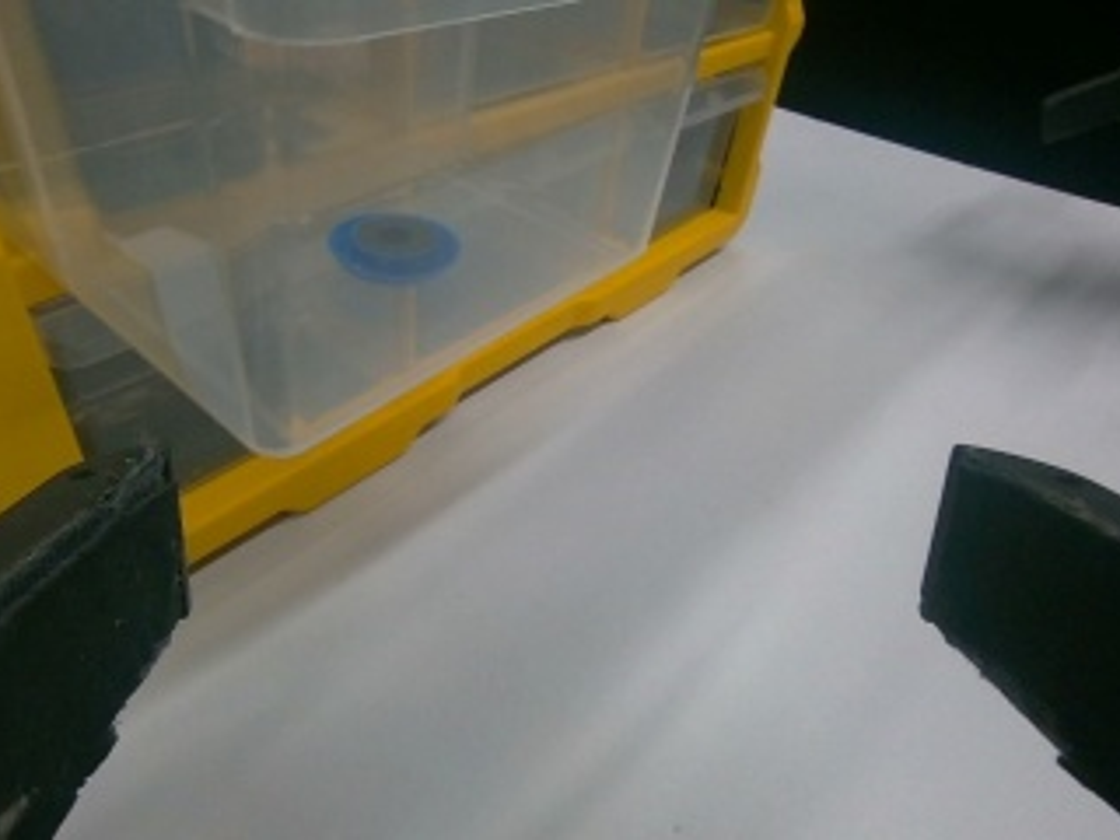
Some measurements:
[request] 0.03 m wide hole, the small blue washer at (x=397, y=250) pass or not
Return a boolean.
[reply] true
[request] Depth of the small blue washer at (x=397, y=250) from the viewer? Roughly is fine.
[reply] The small blue washer at (x=397, y=250) sits about 0.12 m away.
